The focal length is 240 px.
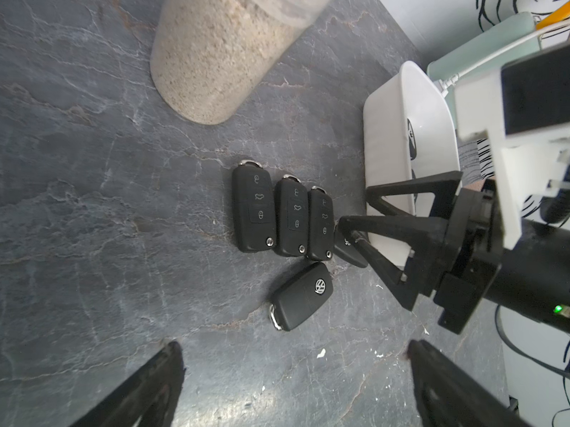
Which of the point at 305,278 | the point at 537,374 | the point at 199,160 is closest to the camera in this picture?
the point at 199,160

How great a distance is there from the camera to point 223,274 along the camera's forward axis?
17.9 centimetres

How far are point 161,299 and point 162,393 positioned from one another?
0.08 meters

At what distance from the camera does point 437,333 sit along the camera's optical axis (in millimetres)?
370

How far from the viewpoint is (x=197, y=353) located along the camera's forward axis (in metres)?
0.16

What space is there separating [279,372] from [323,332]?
0.182 ft

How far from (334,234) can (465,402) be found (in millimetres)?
177

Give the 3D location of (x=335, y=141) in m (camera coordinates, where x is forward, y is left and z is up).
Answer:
(0.284, -0.061, 0.081)

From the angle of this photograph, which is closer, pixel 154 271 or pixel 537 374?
pixel 154 271

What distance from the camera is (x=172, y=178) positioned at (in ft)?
0.55

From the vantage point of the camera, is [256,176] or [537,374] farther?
[537,374]

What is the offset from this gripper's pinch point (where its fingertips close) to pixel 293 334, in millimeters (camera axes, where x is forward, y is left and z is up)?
(113, -3, -48)

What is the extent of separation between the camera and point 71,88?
0.471 ft

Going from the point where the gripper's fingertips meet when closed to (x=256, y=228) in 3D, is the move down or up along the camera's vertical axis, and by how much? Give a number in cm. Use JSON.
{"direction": "up", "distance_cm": 4.1}

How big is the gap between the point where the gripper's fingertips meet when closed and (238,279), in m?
0.10

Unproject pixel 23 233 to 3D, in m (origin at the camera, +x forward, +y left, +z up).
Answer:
(0.124, 0.129, -0.009)

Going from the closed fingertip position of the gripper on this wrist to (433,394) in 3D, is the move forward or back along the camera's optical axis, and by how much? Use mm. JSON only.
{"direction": "back", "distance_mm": 18}

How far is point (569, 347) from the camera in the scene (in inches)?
20.30

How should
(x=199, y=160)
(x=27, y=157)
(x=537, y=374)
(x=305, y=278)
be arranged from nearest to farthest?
(x=27, y=157)
(x=199, y=160)
(x=305, y=278)
(x=537, y=374)

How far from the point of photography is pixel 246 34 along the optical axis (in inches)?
4.40

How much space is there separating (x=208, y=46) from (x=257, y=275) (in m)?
0.15

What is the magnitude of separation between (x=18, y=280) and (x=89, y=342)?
4.3 cm

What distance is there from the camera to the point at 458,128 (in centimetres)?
12.8

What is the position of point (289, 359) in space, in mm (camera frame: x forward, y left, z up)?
(202, -4, -116)

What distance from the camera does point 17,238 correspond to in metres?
0.12

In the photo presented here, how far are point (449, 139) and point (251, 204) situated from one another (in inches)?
13.69
